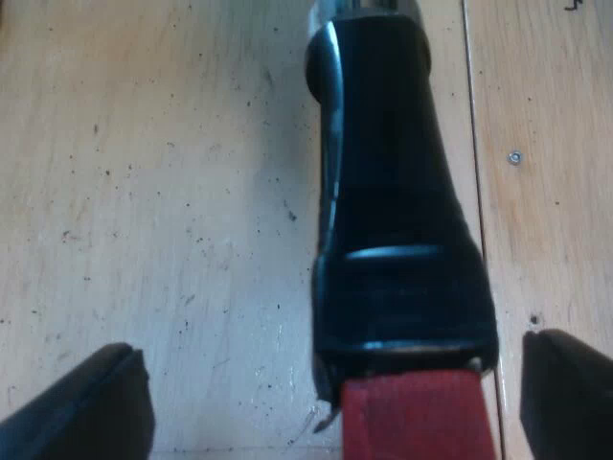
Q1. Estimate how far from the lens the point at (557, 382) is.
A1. 10.2 centimetres.

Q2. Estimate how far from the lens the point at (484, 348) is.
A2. 8.3 centimetres.

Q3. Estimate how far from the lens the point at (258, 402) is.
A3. 23.1 centimetres.

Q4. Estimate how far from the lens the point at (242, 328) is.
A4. 24.1 centimetres.

